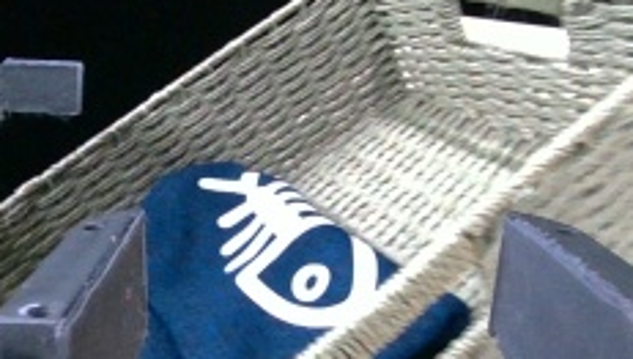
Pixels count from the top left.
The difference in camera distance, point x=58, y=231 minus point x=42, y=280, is 0.303 metres.
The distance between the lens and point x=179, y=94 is 0.395 metres.
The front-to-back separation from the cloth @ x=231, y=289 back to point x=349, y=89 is 0.153 metres.
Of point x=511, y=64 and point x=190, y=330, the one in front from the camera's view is point x=190, y=330.
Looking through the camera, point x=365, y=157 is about 0.452 metres away.
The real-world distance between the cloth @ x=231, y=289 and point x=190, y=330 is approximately 0.030 metres.
